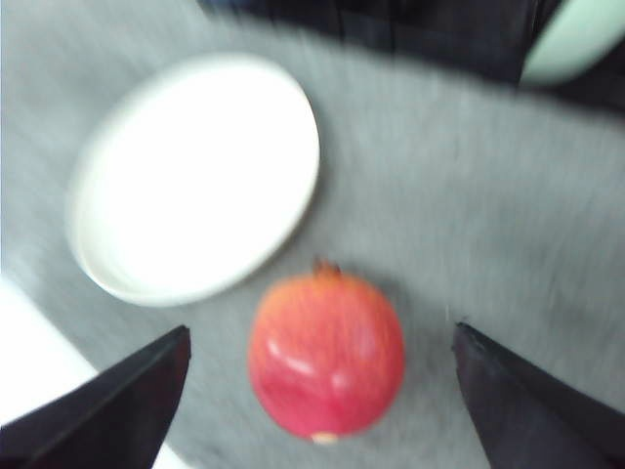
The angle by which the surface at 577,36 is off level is 87 deg.
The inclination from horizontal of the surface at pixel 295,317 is 16 deg.
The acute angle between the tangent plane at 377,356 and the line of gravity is 35 deg.
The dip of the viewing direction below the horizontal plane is 59 deg.
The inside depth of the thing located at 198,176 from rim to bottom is 20 millimetres.
